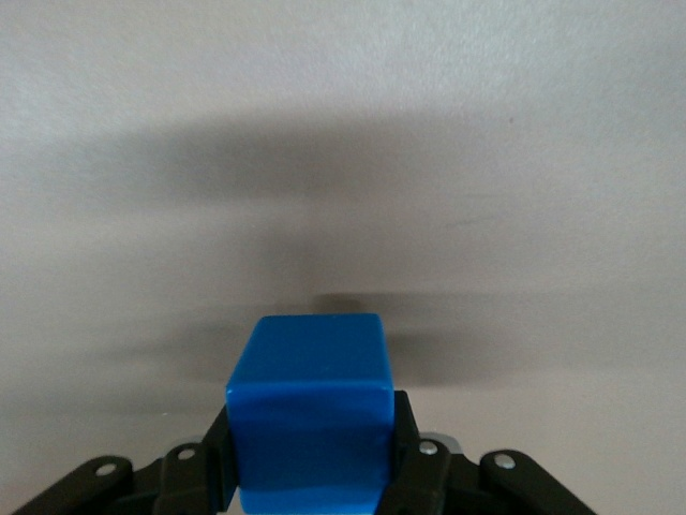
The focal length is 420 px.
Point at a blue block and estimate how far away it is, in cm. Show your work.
Location: (311, 386)
Edge pixels: (229, 416), (393, 413)
Apparent size = sqrt((393 - 229)^2 + (416 - 413)^2) = 164 px
True size: about 4.9 cm
Depth = focal length * true size / apparent size = 420 * 4.9 / 164 = 12.5 cm
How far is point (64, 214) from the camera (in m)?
0.180
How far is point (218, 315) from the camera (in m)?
0.193
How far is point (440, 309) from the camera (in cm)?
18.6
